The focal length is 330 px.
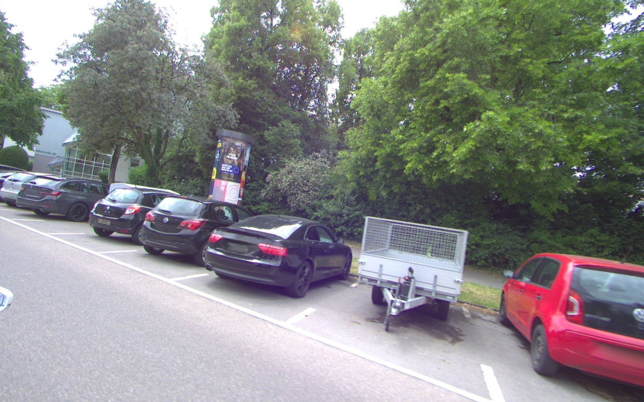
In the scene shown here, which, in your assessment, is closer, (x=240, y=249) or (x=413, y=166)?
(x=240, y=249)

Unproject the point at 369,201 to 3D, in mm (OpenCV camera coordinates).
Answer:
(2465, -450, 17924)

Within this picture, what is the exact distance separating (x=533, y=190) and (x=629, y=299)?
10.1 meters

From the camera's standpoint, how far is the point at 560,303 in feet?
12.8

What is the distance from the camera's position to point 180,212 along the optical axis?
7758mm

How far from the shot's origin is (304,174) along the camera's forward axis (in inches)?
737

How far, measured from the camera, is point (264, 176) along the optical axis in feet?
69.0

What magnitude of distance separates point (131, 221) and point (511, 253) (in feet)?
42.5

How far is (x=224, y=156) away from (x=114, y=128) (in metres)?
7.21

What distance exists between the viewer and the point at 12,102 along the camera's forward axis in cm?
3199

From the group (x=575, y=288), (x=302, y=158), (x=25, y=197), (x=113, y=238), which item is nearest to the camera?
(x=575, y=288)

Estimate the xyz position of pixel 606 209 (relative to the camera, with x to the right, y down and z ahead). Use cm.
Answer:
(1164, 0, 1361)

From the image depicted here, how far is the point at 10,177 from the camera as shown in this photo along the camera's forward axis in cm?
1288

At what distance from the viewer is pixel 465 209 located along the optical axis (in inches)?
545

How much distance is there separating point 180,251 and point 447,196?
35.3ft

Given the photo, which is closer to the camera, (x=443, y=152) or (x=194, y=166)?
(x=443, y=152)

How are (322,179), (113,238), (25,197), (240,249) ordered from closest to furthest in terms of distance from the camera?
(240,249), (113,238), (25,197), (322,179)

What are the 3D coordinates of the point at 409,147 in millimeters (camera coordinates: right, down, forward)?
(3195, -2254, 12379)

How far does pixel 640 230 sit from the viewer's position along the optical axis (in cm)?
1129

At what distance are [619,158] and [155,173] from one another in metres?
18.9

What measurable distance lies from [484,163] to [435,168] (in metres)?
1.68

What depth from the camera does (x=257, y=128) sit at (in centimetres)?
2079
